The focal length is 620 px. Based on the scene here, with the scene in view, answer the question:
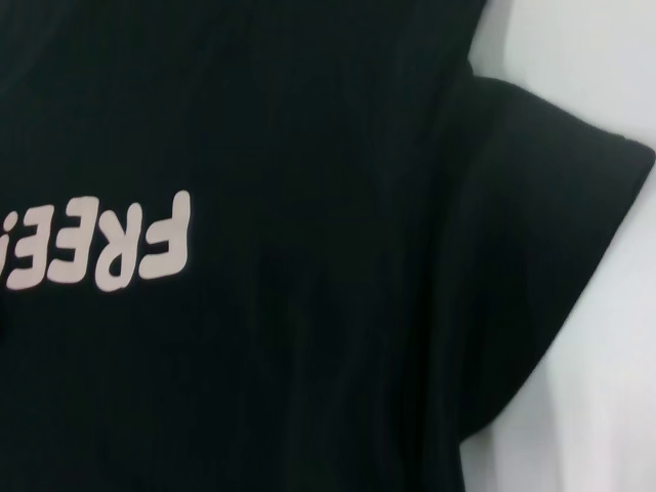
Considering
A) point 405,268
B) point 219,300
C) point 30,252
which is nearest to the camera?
point 405,268

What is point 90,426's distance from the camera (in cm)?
33.8

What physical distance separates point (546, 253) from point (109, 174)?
0.268 m

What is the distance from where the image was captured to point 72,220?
39.2 cm

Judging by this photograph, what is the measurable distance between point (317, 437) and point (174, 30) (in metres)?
0.265

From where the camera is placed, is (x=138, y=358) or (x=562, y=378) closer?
(x=562, y=378)

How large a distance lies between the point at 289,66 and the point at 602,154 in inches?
6.63

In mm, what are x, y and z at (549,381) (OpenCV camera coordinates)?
(82, 51, 238)

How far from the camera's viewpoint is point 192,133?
0.358 meters

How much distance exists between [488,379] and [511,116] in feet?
0.362

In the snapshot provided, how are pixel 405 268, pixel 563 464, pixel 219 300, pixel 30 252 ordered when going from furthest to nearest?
1. pixel 30 252
2. pixel 219 300
3. pixel 405 268
4. pixel 563 464

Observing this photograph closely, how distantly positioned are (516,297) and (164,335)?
0.184 m

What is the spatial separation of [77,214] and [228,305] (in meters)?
0.142

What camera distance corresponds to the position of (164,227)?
13.77 inches

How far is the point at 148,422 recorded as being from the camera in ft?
1.049

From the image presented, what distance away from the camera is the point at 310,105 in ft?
1.051

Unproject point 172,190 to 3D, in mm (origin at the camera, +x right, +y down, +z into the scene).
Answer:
(-92, -33, 355)

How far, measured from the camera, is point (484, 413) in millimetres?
244

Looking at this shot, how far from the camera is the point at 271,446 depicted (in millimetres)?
282

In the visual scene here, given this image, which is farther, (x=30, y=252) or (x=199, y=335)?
(x=30, y=252)

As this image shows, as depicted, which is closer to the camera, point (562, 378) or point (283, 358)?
point (562, 378)

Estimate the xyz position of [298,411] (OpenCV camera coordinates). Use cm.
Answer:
(-1.6, 7.3, 27.7)

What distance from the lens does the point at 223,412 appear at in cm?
29.9
